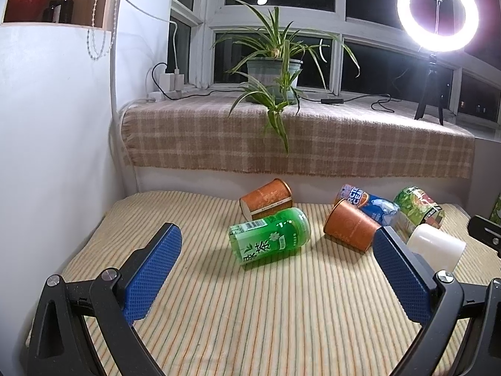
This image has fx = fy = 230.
With a depth crop keeping only points farther than some threshold, which of the orange paper cup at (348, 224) or the potted plant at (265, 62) could be kept while the other is removed?
Answer:
the potted plant
Moving the orange paper cup only sideways to close the gap with the potted plant, does it go right or left?
Answer:
left
Knock the potted plant into the orange paper cup: which way does the orange paper cup go on camera, right or left?
Answer:
right
Suppose a sound pulse were emitted from the camera. Which would it hit later, the green bottle at (284, 231) or the potted plant?
Answer:
the potted plant
Discarding the one that sits lower in the picture, which of the potted plant or the orange paper cup is kept?
Answer:
the potted plant
